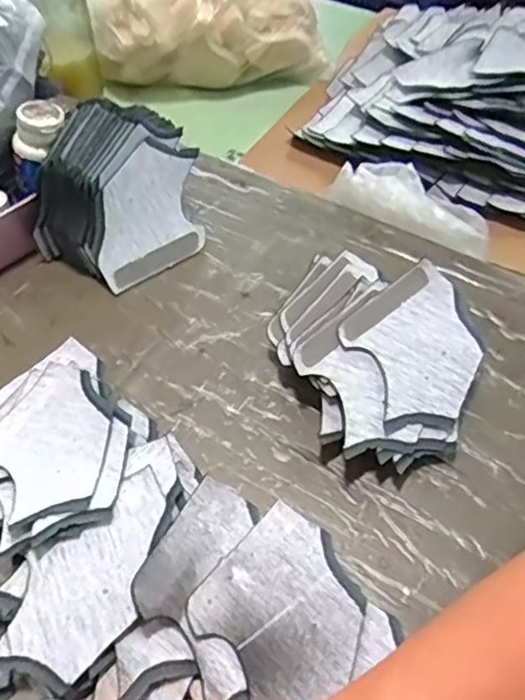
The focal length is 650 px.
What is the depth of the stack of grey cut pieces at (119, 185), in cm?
58.8
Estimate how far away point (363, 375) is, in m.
0.488
